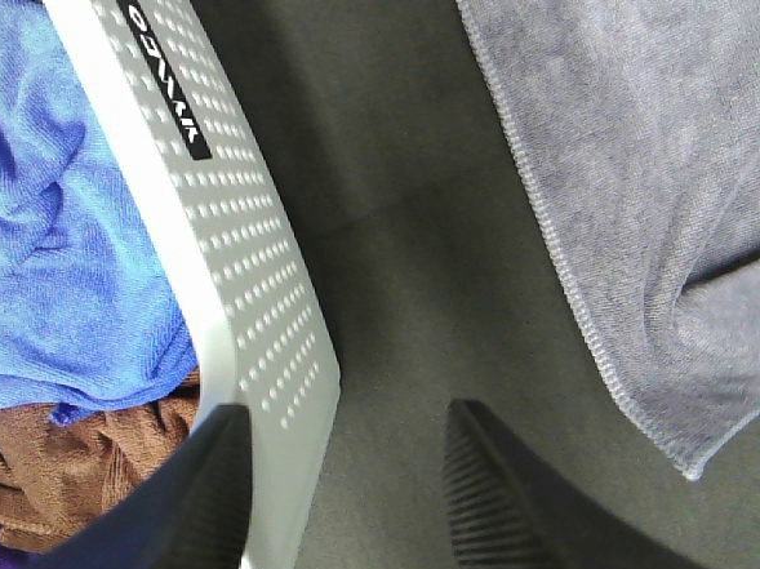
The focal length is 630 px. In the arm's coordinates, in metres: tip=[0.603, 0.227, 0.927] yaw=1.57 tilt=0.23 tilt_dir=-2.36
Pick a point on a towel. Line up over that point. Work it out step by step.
Towel: pixel (32, 476)
Going straight down, the gripper lands at: (402, 268)
Error right in the picture: about -0.149 m
Error up in the picture: about -0.082 m
Picture right, in the arm's axes = (cos(yaw), sin(yaw)) = (cos(1.57), sin(1.57)) = (0.001, 1.000)
Picture up, in the arm's axes = (-sin(yaw), cos(yaw)) = (-1.000, 0.001)
Move = error right * picture right + error up * picture up = -0.149 * (0.001, 1.000) + (-0.082) * (-1.000, 0.001) = (0.082, -0.149) m
New position = tip + move = (0.603, 0.227) + (0.082, -0.149) = (0.685, 0.078) m
Distance to move = sqrt(0.082^2 + (-0.149)^2) = 0.170 m
Already lined up (within 0.02 m)? 0.170 >= 0.02, so no
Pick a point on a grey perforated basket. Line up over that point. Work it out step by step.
Grey perforated basket: pixel (156, 84)
Going straight down, the gripper lands at: (402, 268)
Error right in the picture: about -0.066 m
Error up in the picture: about 0.073 m
Picture right, in the arm's axes = (cos(yaw), sin(yaw)) = (cos(1.57), sin(1.57)) = (0.001, 1.000)
Picture up, in the arm's axes = (-sin(yaw), cos(yaw)) = (-1.000, 0.001)
Move = error right * picture right + error up * picture up = -0.066 * (0.001, 1.000) + 0.073 * (-1.000, 0.001) = (-0.073, -0.066) m
New position = tip + move = (0.603, 0.227) + (-0.073, -0.066) = (0.530, 0.161) m
Distance to move = sqrt((-0.073)^2 + (-0.066)^2) = 0.098 m
Already lined up (within 0.02 m)? 0.098 >= 0.02, so no
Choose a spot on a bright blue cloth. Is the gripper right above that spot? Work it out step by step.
Bright blue cloth: pixel (56, 309)
Going straight down, the gripper lands at: (402, 268)
Error right in the picture: about -0.143 m
Error up in the picture: about -0.012 m
Picture right, in the arm's axes = (cos(yaw), sin(yaw)) = (cos(1.57), sin(1.57)) = (0.001, 1.000)
Picture up, in the arm's axes = (-sin(yaw), cos(yaw)) = (-1.000, 0.001)
Move = error right * picture right + error up * picture up = -0.143 * (0.001, 1.000) + (-0.012) * (-1.000, 0.001) = (0.012, -0.143) m
New position = tip + move = (0.603, 0.227) + (0.012, -0.143) = (0.615, 0.084) m
Distance to move = sqrt(0.012^2 + (-0.143)^2) = 0.144 m
Lined up (within 0.02 m)? 0.144 >= 0.02, so no
